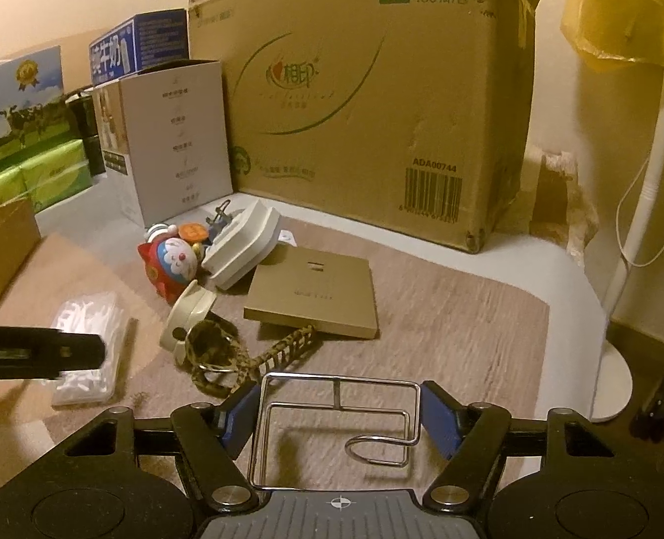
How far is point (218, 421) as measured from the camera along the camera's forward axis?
9.4cm

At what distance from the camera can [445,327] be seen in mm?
243

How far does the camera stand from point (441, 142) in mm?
294

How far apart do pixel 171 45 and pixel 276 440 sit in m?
0.54

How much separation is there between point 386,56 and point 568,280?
25.8 cm

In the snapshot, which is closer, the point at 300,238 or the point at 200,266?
the point at 200,266

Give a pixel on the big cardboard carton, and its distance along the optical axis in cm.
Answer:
(366, 104), 31.6 cm

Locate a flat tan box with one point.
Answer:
(314, 298)

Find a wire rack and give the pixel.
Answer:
(336, 422)

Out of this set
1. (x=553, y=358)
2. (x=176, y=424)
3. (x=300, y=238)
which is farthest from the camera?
(x=300, y=238)

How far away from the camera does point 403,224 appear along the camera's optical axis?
356mm

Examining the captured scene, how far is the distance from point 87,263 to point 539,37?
947 mm

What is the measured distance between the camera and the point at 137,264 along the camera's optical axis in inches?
12.90

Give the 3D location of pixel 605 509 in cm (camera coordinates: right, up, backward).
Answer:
(4.6, -4.0, -4.0)

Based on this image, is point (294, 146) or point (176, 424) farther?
point (294, 146)

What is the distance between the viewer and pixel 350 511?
0.168ft

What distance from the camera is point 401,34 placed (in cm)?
26.3

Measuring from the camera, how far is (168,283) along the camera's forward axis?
10.64 inches

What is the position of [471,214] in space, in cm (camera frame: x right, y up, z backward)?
(12.2, 5.0, -30.9)

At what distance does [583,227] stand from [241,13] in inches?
18.70
